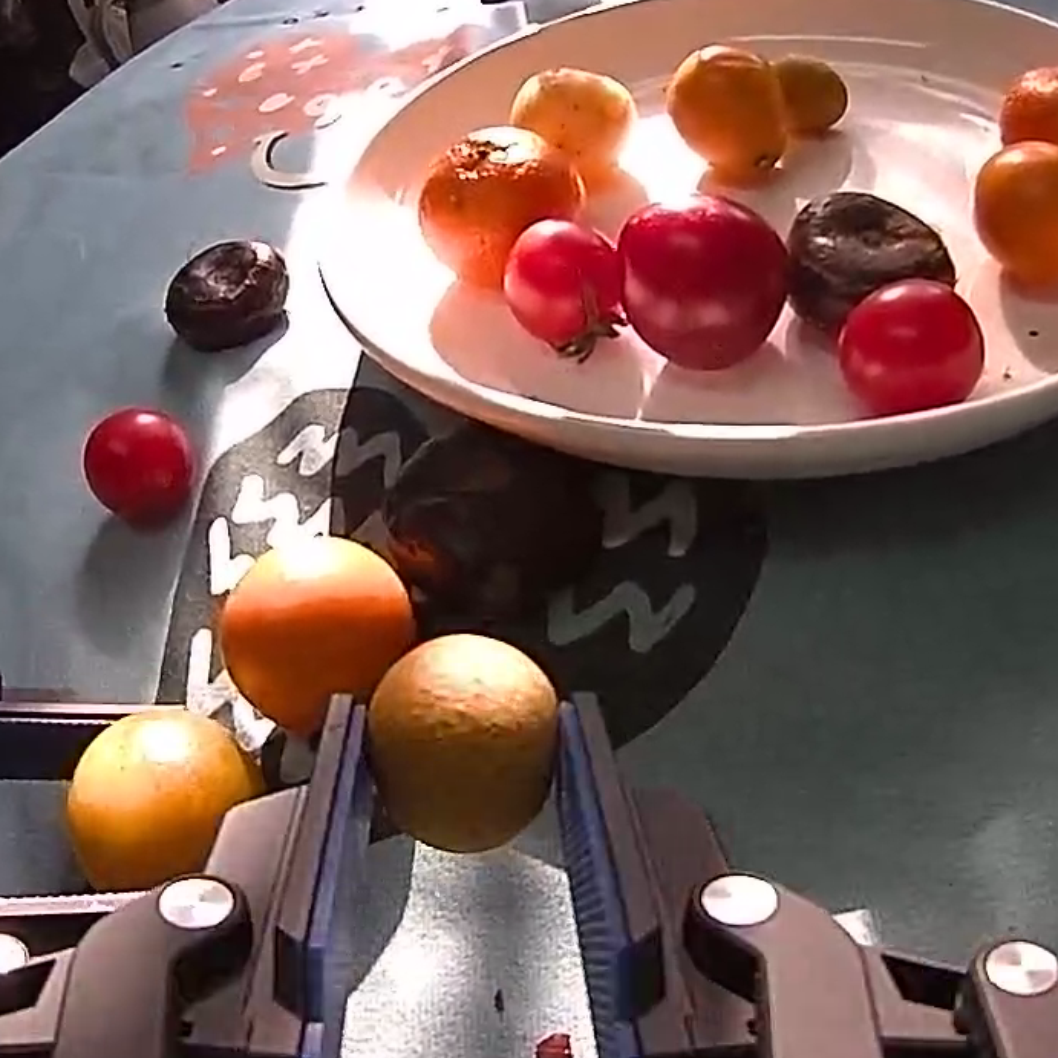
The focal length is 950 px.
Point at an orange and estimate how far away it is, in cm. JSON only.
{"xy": [316, 623], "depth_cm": 17.1}
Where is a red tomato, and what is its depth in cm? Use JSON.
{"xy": [698, 271], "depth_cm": 19.4}
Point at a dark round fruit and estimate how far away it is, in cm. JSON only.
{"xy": [852, 244], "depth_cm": 19.9}
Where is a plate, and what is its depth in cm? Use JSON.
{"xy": [928, 63], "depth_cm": 28.1}
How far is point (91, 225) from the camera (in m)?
0.398
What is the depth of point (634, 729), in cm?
17.0
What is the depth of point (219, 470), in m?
0.254
